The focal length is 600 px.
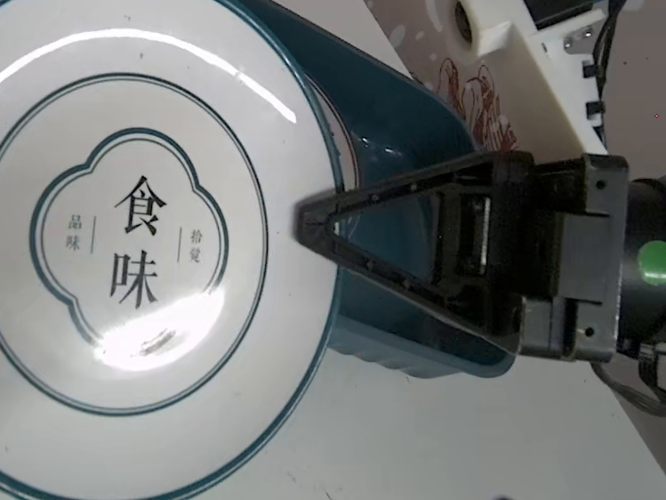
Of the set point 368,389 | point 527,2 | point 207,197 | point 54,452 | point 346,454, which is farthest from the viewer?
point 368,389

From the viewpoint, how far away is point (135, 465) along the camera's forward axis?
8.07 inches

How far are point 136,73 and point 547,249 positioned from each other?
6.10 inches

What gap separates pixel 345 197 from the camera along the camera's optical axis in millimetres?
254

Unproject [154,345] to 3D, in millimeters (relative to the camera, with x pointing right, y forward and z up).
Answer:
(-66, 214, -33)

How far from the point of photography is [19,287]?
0.585 ft

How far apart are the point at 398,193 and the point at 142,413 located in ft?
0.416

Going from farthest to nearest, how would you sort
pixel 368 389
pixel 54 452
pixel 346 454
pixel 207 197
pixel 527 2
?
pixel 368 389, pixel 346 454, pixel 527 2, pixel 207 197, pixel 54 452

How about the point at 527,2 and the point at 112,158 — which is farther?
the point at 527,2

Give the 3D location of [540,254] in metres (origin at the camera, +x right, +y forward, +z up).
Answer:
(0.068, 0.235, 0.000)

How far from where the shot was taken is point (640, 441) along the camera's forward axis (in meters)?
0.702

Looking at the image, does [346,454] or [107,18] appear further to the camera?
[346,454]

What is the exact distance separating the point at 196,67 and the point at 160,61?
0.015m

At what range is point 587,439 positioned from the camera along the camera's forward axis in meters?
0.644

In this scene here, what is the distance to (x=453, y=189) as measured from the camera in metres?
0.248

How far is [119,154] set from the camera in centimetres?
20.4

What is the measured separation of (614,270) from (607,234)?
0.011 metres

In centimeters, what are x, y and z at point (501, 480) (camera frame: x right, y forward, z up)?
(12.3, 54.4, -16.8)

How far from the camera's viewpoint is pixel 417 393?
20.44 inches

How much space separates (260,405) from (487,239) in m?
0.105

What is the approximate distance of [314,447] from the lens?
432mm

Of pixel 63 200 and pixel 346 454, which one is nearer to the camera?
pixel 63 200

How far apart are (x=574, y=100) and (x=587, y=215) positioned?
58mm
